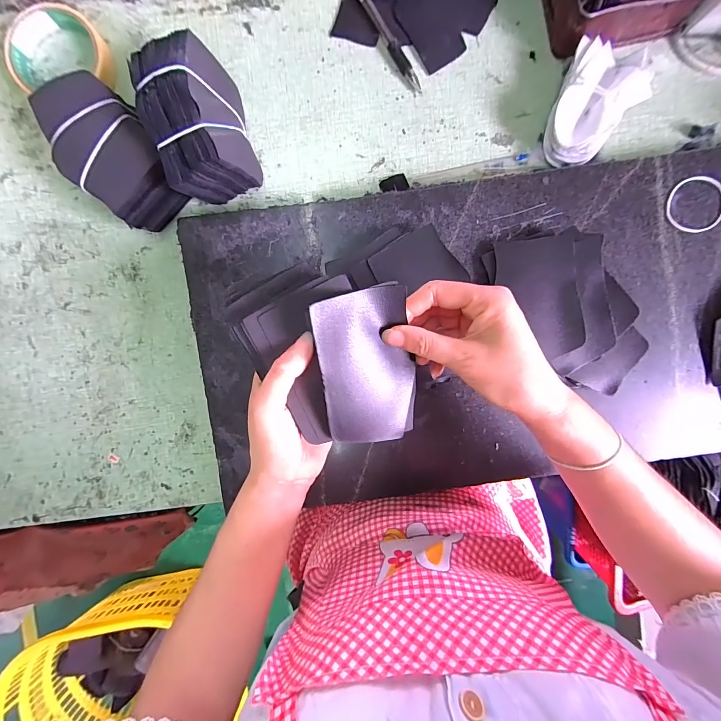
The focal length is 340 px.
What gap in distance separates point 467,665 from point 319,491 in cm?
19.7

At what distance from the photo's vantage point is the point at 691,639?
0.759ft

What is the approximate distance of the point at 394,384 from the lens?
0.847ft

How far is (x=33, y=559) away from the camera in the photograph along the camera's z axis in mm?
388

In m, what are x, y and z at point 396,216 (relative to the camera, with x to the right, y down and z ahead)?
(0.034, -0.139, 0.329)

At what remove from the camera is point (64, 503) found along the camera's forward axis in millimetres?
364

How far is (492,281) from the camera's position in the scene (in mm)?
325

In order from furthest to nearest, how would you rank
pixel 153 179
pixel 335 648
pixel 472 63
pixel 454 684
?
pixel 472 63 > pixel 153 179 > pixel 335 648 > pixel 454 684

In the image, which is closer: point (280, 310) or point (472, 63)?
point (280, 310)

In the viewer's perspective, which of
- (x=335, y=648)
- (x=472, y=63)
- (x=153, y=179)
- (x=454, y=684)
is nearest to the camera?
(x=454, y=684)

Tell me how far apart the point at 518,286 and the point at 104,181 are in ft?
1.255

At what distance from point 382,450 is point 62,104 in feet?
1.396

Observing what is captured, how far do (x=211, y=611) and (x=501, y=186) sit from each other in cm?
43.5

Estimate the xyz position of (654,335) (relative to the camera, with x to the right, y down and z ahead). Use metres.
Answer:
(0.291, -0.025, 0.338)

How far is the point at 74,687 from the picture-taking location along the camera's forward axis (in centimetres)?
104.5

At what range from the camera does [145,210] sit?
0.314m

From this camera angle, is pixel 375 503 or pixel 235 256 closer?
pixel 235 256

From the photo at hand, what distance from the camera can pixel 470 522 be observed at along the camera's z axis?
13.42 inches

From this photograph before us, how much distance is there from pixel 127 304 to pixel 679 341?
56.1 cm

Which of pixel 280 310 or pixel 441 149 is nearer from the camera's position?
pixel 280 310

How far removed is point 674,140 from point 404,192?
29.3 cm

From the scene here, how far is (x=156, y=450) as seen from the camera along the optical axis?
363mm

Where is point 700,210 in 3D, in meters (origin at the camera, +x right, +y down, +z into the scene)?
(0.333, -0.147, 0.335)
